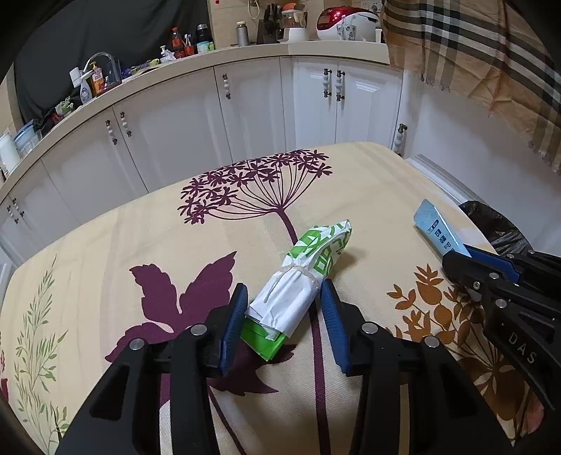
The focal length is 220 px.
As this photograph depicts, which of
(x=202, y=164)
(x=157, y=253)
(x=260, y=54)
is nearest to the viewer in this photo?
(x=157, y=253)

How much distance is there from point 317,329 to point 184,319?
85 millimetres

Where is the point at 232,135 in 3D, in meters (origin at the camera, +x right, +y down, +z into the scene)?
(-0.233, -0.454, 0.893)

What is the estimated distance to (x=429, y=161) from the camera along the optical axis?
17.80 inches

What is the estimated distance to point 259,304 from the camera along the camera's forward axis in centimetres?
10.2

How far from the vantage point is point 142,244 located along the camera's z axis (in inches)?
6.62

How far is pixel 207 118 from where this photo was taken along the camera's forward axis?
0.776 m

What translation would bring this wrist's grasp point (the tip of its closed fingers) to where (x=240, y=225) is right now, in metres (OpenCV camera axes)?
(-0.035, -0.043, 0.043)

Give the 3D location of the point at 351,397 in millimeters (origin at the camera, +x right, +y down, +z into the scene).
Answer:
(36, 87, 86)

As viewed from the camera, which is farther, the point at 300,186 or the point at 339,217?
the point at 300,186

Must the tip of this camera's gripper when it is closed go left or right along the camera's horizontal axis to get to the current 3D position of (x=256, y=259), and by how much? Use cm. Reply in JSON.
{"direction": "left", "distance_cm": 1.9}

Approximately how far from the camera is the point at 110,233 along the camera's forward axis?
18.3 cm

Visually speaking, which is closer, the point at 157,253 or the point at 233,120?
the point at 157,253

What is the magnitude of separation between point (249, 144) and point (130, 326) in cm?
99.4

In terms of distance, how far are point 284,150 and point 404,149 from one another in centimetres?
70.0

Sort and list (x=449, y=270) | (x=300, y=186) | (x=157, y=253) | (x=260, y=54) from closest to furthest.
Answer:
1. (x=449, y=270)
2. (x=157, y=253)
3. (x=300, y=186)
4. (x=260, y=54)

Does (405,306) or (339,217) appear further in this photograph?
(339,217)

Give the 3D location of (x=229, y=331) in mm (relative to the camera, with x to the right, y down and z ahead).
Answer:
(-22, 39, 78)

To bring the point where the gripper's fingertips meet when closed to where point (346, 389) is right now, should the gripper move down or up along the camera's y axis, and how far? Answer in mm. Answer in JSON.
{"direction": "down", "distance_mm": 48}

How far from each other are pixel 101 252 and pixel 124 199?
0.859 meters

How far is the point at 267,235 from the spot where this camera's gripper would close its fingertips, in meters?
0.050

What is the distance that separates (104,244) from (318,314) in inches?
8.77

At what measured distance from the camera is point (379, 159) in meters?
0.228

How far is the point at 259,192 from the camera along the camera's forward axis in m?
0.198

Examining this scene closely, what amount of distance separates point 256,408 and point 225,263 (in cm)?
10.0

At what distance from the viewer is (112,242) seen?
0.173 metres

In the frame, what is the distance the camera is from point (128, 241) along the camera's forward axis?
0.563ft
